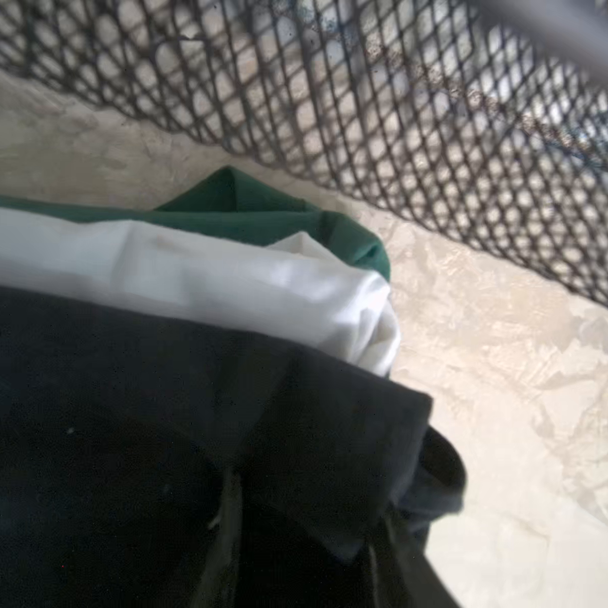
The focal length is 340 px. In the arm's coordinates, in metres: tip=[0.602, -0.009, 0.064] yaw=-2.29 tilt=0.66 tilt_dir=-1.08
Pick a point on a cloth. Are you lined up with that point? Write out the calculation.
Cloth: at (229, 207)
Spot straight below the gripper: (270, 446)
Offset right in the picture ≈ -0.020 m
Offset up in the picture ≈ 0.089 m
Picture right, in the arm's axes = (cos(yaw), sin(yaw)) = (cos(-2.29), sin(-2.29)) = (-0.659, -0.752)
Picture up, in the arm's axes = (-sin(yaw), cos(yaw)) = (0.752, -0.659)
Move = offset right × picture right + offset up × picture up = -0.020 × (-0.659, -0.752) + 0.089 × (0.752, -0.659) = (0.080, -0.044) m
New position = tip + move = (0.602, -0.009) + (0.080, -0.044) = (0.682, -0.053) m
Distance to move = √(0.080² + (-0.044)²) = 0.091 m
Lined up (within 0.02 m)? 0.091 ≥ 0.02, so no
